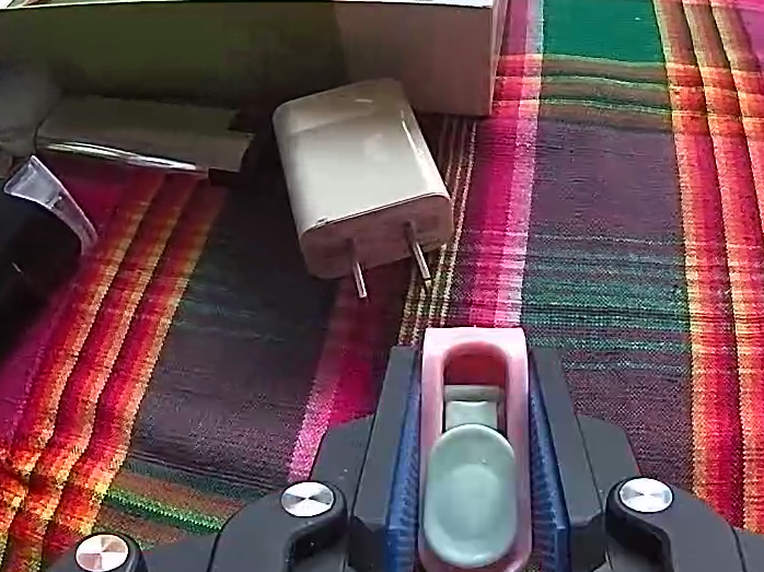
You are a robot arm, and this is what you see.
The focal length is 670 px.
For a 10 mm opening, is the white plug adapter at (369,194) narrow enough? no
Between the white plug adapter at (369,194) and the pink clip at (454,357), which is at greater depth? white plug adapter
